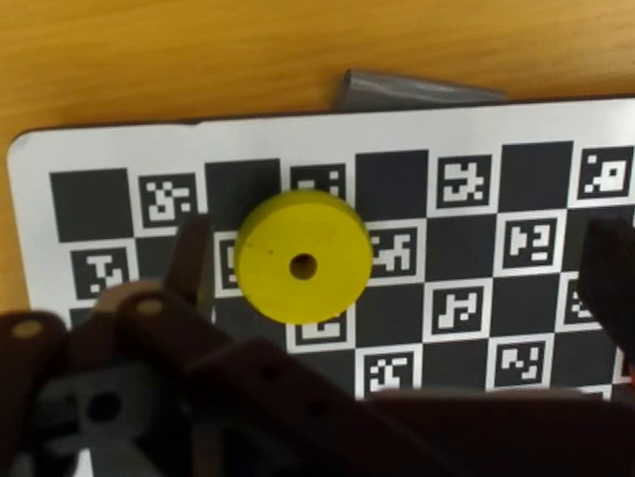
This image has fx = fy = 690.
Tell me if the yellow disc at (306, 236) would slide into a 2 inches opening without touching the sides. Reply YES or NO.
YES
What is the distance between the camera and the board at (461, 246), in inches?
7.6 inches
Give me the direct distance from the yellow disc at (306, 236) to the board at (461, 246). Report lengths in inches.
1.8 inches
